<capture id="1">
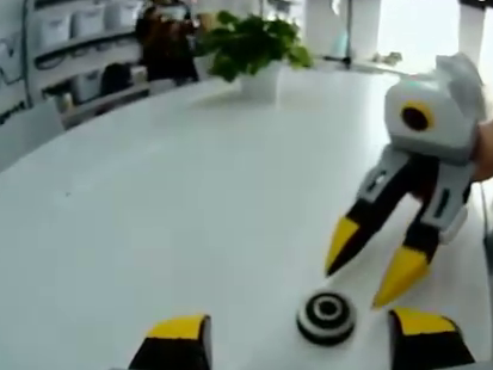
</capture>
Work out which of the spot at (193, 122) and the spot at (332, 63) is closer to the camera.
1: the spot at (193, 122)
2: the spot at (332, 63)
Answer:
1
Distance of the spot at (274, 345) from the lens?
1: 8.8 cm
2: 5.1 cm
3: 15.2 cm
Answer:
3
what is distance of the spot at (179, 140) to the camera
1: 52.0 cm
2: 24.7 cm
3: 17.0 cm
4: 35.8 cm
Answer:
1
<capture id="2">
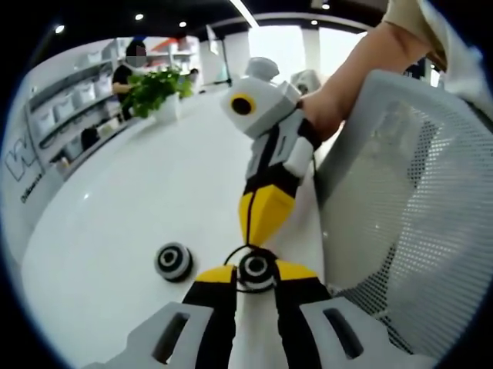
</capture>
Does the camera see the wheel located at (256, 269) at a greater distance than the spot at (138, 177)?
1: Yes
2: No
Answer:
2
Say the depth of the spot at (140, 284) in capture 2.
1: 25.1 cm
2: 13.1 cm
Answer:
2
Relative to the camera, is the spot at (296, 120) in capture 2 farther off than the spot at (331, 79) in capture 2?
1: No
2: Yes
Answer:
1
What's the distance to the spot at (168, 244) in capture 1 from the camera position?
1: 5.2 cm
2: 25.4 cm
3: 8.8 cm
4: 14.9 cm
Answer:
2
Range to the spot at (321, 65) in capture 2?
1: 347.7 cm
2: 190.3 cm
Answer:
1
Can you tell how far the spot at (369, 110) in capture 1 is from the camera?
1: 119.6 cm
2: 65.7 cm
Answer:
2
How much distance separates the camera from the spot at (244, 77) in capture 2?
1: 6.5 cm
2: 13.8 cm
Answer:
2
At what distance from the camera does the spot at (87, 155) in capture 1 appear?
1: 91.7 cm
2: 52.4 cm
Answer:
2
